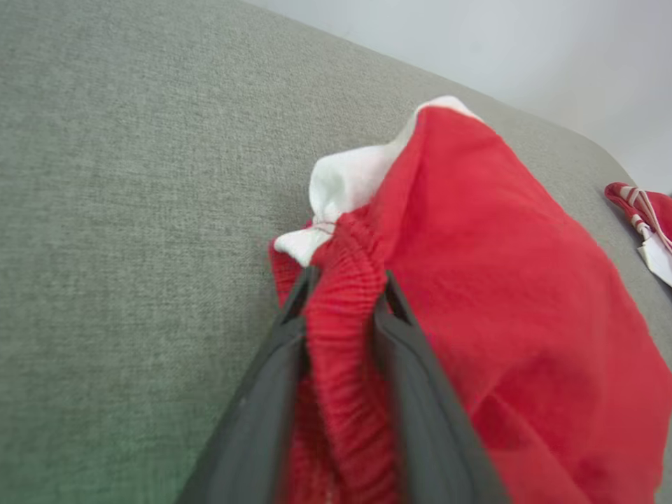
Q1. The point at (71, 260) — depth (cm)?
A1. Close to 9.0 centimetres.

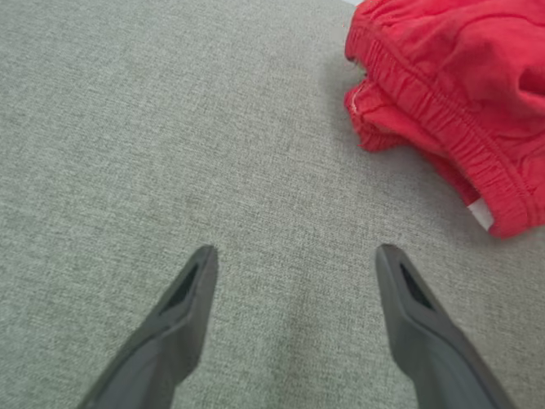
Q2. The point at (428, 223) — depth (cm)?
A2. Close to 18.3 centimetres.

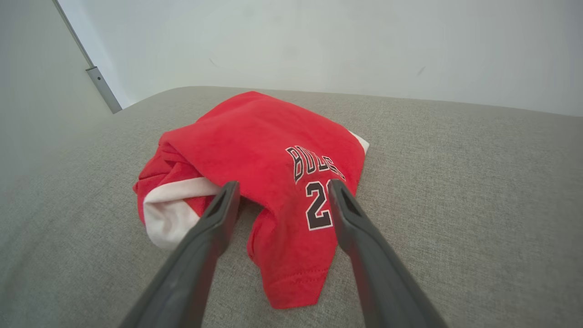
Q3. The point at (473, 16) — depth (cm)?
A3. Close to 35.4 centimetres.

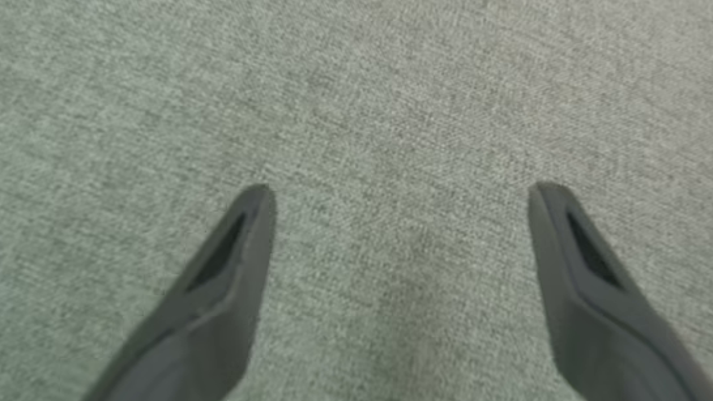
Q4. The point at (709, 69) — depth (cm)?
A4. Close to 18.0 centimetres.

